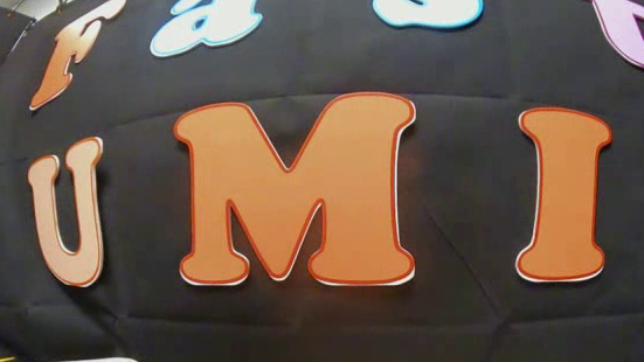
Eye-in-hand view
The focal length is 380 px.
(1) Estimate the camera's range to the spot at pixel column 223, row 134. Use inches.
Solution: About 20.0 in
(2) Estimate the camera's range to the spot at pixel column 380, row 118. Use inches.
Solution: About 18.2 in
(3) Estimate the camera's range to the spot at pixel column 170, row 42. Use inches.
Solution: About 22.0 in
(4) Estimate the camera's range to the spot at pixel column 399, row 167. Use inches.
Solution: About 17.9 in
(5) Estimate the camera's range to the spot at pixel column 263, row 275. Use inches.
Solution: About 19.3 in
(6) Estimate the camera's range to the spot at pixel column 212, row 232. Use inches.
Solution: About 19.8 in
